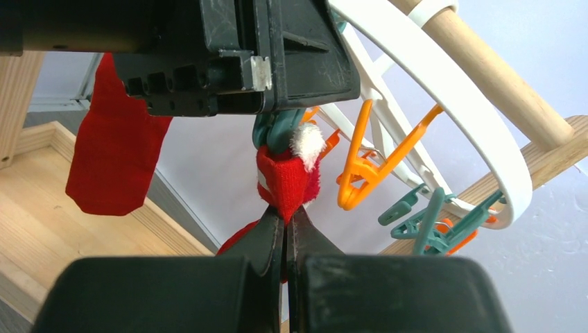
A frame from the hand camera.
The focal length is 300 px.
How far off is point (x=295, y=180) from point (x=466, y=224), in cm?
15.6 cm.

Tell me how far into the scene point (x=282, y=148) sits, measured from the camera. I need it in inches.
4.9 in.

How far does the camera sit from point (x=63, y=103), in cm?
68.6 cm.

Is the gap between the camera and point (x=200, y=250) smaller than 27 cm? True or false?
False.

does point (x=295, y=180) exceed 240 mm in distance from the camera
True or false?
False.

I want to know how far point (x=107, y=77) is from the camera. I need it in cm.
25.4 cm.

